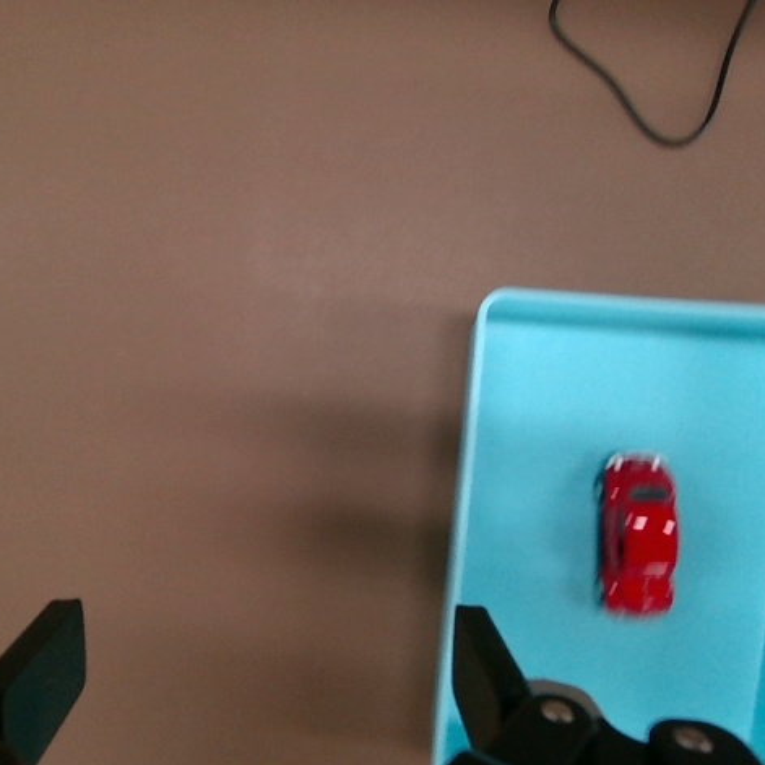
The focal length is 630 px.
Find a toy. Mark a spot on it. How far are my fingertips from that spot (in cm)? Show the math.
Where the fingertips would meet: pixel (274, 621), depth ≈ 16.4 cm
Toy: pixel (634, 486), depth ≈ 40.9 cm
Forward = object depth - fingertip depth = 40.9 - 16.4 = 24.5 cm
Right of the fingertips ≈ 21.9 cm
Down from the fingertips ≈ 0.2 cm
Total distance = √(forward² + right² + down²) = √(24.5² + 21.9² + 0.2²) = 32.9 cm
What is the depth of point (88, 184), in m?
0.466
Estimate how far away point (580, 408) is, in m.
0.437
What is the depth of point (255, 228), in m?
0.453
